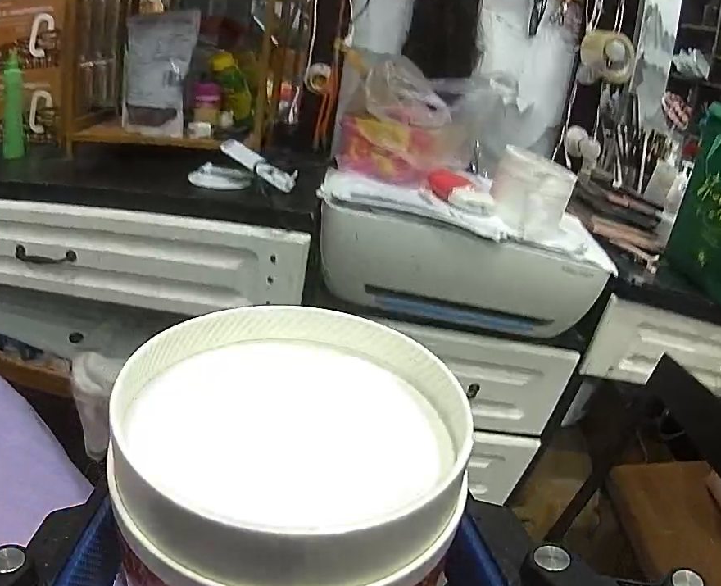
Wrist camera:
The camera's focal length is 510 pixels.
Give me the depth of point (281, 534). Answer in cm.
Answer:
6.1 centimetres.
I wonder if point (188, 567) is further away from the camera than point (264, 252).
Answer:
No.
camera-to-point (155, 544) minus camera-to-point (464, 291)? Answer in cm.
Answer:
-59.6 centimetres.
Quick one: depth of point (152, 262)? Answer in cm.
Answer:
66.3 centimetres.
